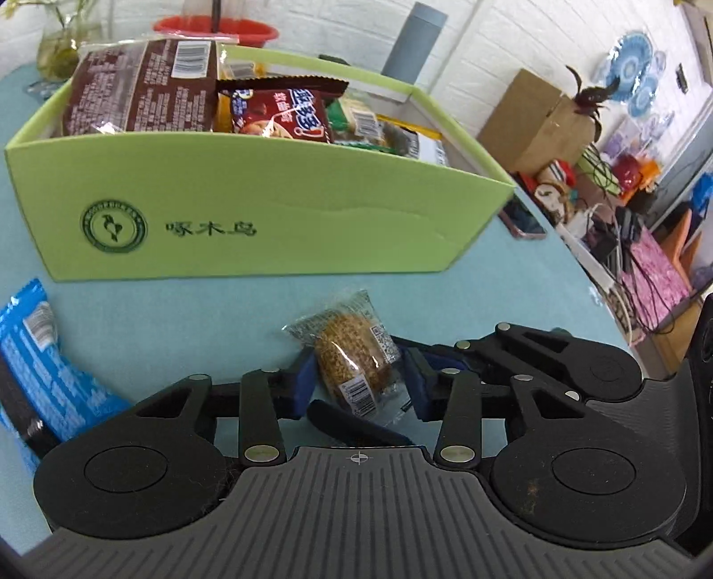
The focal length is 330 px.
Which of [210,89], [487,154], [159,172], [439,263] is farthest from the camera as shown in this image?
[439,263]

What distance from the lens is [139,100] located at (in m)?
0.12

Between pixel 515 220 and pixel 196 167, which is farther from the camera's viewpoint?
pixel 515 220

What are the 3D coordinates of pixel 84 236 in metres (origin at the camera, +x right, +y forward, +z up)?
(-0.136, 0.118, 0.021)

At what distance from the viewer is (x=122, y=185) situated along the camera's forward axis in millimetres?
109

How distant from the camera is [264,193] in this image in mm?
144

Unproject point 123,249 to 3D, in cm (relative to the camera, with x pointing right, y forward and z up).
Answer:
(-12.1, 13.5, 1.5)

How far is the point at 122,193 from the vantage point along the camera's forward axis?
0.368ft

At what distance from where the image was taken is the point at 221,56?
0.15 meters

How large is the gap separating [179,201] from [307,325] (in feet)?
0.28

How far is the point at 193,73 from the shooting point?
5.37 inches

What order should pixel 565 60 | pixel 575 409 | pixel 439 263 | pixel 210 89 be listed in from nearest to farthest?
pixel 575 409 → pixel 210 89 → pixel 439 263 → pixel 565 60

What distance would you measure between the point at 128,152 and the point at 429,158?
166 mm

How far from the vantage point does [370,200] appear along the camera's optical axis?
0.554 ft

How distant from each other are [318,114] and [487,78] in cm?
71.4

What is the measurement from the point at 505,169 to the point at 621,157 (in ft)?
3.03

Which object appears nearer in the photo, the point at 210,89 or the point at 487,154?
the point at 210,89

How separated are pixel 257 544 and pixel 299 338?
5.25 inches

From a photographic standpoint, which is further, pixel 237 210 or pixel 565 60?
pixel 565 60

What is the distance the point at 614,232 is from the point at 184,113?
2.541 feet

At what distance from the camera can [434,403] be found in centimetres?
10.0

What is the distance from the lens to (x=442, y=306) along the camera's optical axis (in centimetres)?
23.7

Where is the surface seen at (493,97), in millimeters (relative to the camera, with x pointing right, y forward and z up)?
(332, 711, 463)
